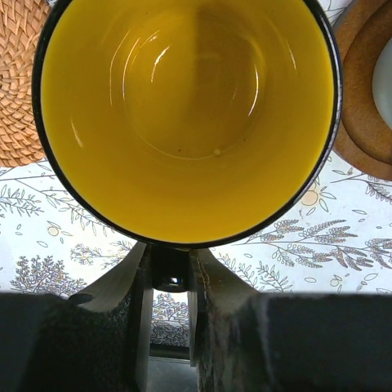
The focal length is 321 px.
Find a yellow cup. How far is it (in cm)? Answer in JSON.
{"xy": [186, 114], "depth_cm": 16.8}
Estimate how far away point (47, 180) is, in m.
0.206
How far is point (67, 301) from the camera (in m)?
0.035
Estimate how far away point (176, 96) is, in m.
0.166
